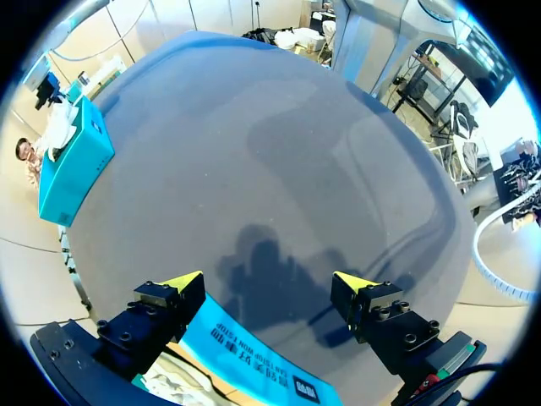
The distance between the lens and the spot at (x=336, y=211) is 12.0 in.
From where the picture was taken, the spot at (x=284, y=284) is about 10.7 in away.
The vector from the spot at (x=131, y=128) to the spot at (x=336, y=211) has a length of 22.3 in.
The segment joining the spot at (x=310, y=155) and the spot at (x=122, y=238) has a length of 17.1 in.
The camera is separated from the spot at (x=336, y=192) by 12.3 in.
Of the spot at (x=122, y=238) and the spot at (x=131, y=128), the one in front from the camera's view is the spot at (x=122, y=238).
